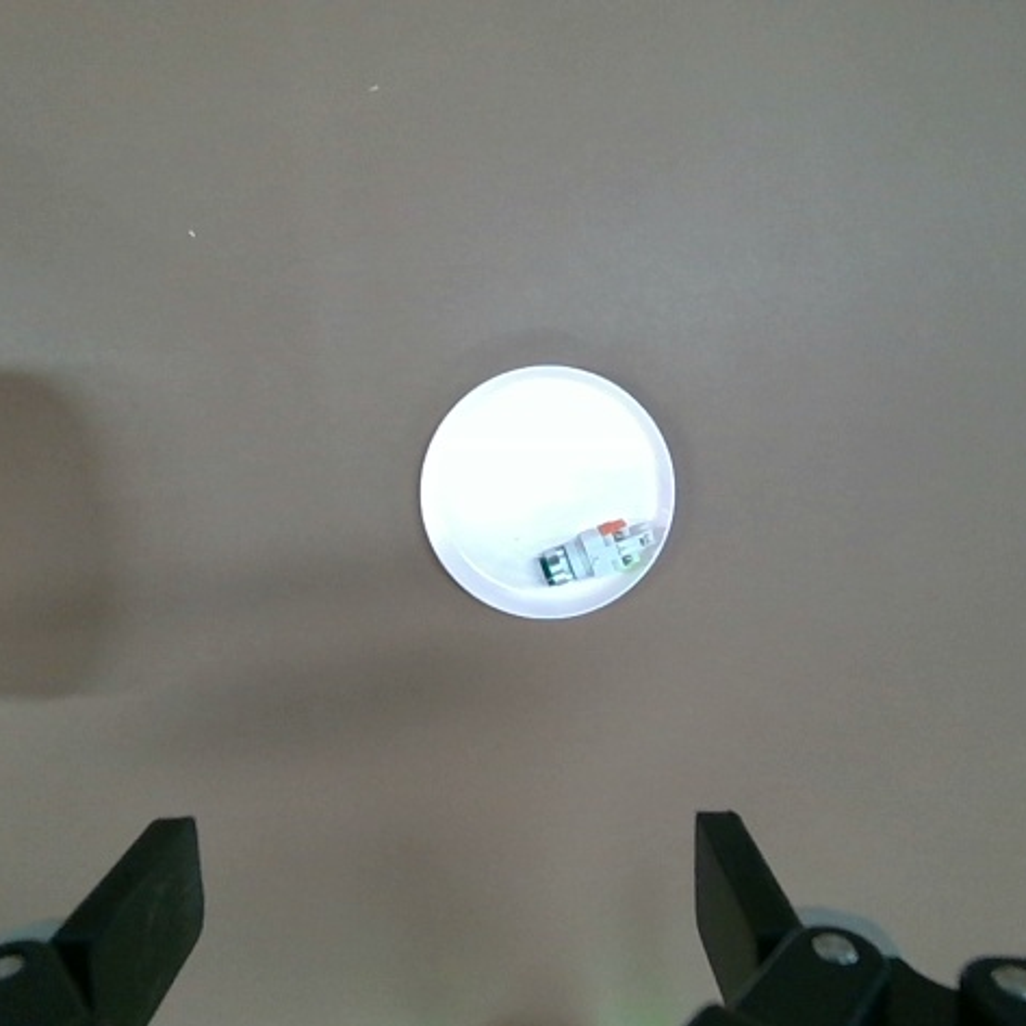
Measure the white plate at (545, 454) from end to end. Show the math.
Physical span ≈ 18.4 cm
Endpoints: (421, 492), (673, 492)
Apparent span = 673 − 421 = 252 px
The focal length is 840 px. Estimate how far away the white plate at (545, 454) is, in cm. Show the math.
Depth = focal length × physical span ÷ apparent span = 840 × 18.4 ÷ 252 = 61.3 cm
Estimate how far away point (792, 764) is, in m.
0.651
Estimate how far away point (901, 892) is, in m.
0.663
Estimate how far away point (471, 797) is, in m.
0.660
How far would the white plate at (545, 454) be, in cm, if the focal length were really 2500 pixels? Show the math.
Depth = focal length × physical span ÷ apparent span = 2500 × 18.4 ÷ 252 = 182.5 cm
